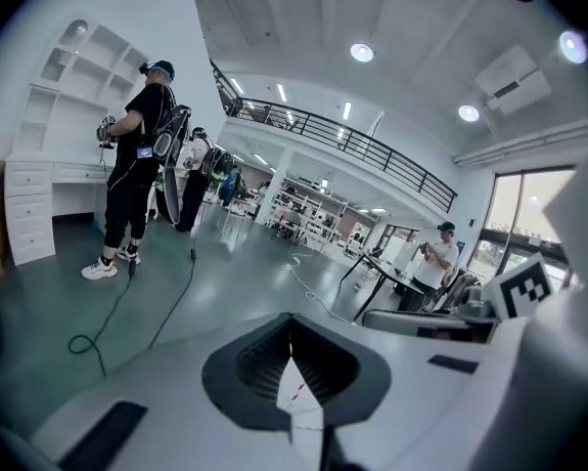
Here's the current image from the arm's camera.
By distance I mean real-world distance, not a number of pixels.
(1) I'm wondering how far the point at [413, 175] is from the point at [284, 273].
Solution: 5.04 meters
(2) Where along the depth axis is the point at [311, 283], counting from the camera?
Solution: 2.61 meters
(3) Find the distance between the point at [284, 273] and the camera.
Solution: 2.51 meters
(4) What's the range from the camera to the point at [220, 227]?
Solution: 3.14 meters
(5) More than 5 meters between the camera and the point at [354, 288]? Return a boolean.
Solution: false
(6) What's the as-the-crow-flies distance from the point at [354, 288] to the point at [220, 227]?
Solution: 3.26 meters
